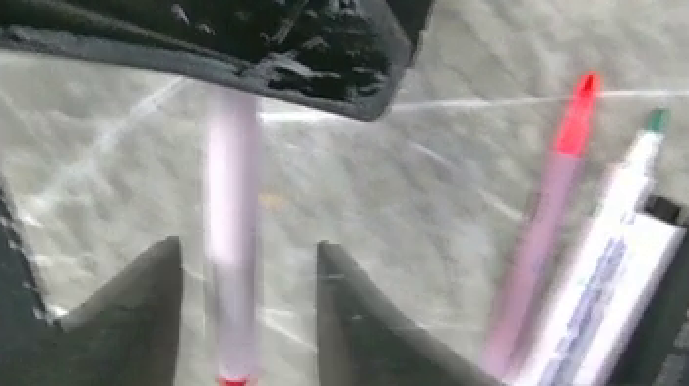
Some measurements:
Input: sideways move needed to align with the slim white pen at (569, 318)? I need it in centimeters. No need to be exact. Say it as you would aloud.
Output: Right by ten centimetres
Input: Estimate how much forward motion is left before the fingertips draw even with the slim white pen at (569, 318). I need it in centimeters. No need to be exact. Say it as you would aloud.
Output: Four centimetres
